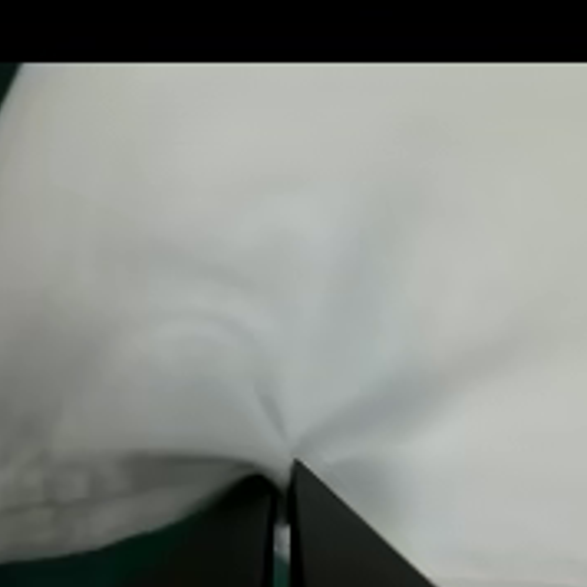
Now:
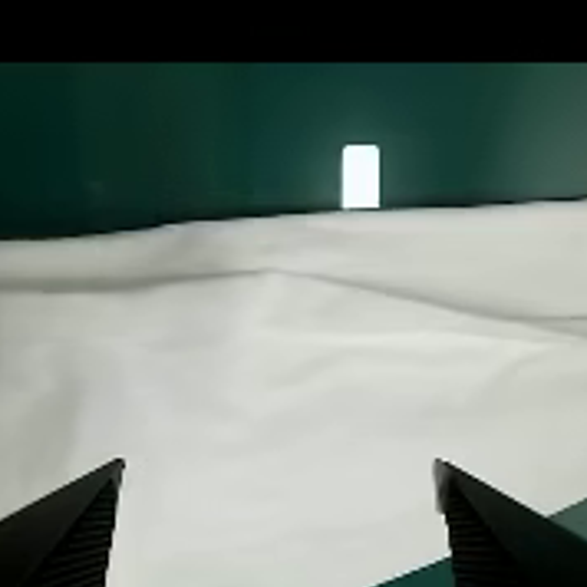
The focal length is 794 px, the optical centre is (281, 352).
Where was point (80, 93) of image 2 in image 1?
out of view
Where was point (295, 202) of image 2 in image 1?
out of view
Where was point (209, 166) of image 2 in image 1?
out of view
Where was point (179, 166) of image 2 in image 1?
out of view
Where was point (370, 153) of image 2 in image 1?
out of view
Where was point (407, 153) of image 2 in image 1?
out of view
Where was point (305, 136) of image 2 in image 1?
out of view
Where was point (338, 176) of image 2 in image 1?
out of view
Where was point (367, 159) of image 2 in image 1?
out of view
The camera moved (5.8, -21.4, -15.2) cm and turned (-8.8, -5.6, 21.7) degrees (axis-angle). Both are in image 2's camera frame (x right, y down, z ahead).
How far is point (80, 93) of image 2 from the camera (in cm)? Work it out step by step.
In image 1: out of view, so can't triangulate
Estimated depth ≈ 27.1 cm
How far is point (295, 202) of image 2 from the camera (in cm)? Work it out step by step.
In image 1: out of view, so can't triangulate
Estimated depth ≈ 32.9 cm
